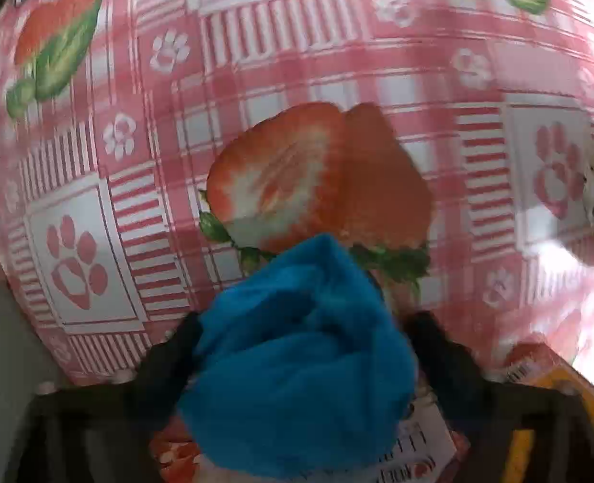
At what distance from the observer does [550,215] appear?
72mm

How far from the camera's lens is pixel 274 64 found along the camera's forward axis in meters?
0.066

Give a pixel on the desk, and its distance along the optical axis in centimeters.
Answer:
(267, 68), 6.6 centimeters

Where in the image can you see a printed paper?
(411, 452)

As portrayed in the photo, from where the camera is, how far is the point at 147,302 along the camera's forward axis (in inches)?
3.09

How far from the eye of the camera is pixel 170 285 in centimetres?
7.7

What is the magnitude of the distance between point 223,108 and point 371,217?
47mm

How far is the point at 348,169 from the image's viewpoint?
0.232 feet

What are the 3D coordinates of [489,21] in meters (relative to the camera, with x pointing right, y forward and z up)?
(0.061, 0.059, 0.071)

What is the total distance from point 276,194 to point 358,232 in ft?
0.075

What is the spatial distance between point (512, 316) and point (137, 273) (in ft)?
0.396

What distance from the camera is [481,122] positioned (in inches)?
2.64

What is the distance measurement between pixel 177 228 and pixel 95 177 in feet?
0.106

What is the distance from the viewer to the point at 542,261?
7.5 centimetres

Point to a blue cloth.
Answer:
[301, 365]

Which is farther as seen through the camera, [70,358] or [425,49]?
[70,358]

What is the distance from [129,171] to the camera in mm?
71

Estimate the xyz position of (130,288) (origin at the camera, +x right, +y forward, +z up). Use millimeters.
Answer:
(-50, 78, -14)
